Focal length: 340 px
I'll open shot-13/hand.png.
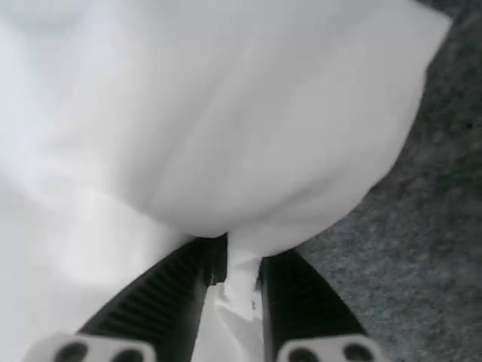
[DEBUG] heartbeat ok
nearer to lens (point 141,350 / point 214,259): point 141,350
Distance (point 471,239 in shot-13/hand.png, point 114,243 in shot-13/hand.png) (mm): 134
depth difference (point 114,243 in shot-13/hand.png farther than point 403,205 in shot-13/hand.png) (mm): 27
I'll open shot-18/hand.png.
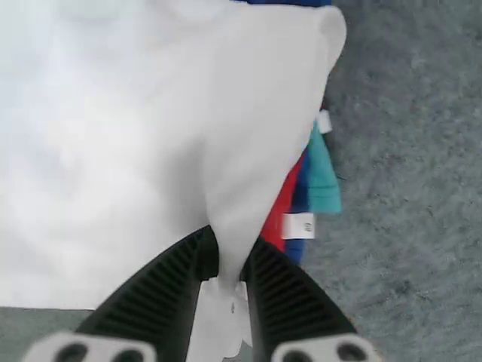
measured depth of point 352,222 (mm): 254
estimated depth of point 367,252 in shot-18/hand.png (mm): 258
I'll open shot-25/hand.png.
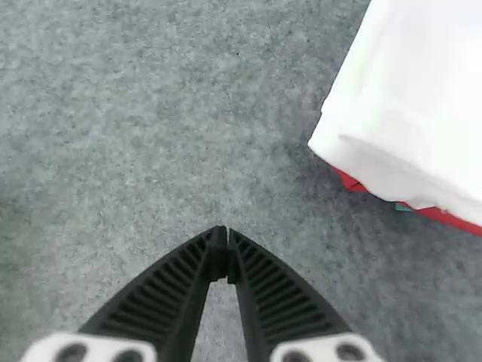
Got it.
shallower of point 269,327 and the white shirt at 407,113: point 269,327
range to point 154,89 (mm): 236
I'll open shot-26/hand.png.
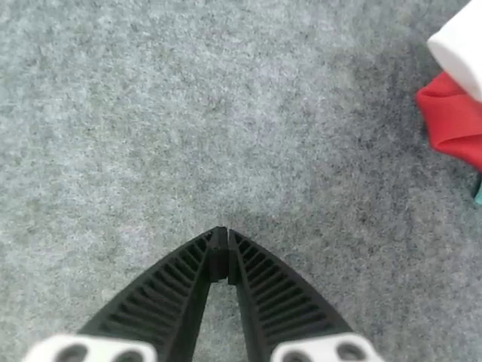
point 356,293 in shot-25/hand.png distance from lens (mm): 203
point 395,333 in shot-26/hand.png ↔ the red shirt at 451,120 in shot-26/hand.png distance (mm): 86
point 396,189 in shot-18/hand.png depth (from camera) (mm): 252
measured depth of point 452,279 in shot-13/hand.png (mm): 124
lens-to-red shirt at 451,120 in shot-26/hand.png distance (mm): 121
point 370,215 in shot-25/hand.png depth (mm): 209
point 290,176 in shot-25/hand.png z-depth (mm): 218
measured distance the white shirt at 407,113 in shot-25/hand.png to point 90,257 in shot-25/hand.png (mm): 204
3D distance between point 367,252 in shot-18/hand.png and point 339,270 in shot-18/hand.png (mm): 25
